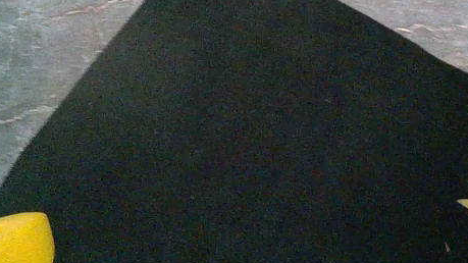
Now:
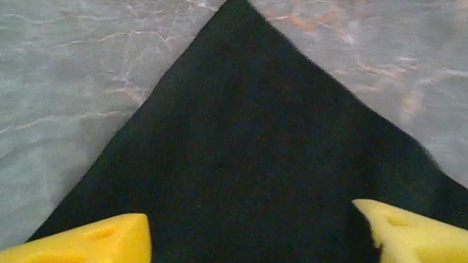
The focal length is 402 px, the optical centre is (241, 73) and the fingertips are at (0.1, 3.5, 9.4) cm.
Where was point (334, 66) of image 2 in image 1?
[452, 19]
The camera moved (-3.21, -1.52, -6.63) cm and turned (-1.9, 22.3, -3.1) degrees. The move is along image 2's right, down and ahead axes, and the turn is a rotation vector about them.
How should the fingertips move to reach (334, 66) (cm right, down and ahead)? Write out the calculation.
In image 1: (452, 19)
Lens distortion: small
Without the rotation = (452, 19) rotated by (1.9, -22.3, 3.1) degrees = (282, 18)
Disparity in x = 282 - 334 = -52 px
Pixels from centre = 282 - 241 = 41 px
Depth = (focal length × move right - pixels from centre × move ahead) / disparity = (402 × (-3.21) - 41 × (-6.63)) / (-52) = (-1290.42 - (-271.83)) / (-52) = -1018.59 / (-52) = 19.6 cm
Right of the camera = (x - centre x) × depth / focal length = (334 - 241) × 19.6 / 402 = 4.5 cm
Down from the camera = (y - centre y) × depth / focal length = (66 - 73) × 19.6 / 402 = -0.3 cm
Offset = (right, down, depth) - fingertips = (4.5, -0.3, 19.6) - (0.1, 3.5, 9.4) = (4.4, -3.8, 10.2) cm
Between the fingers? no
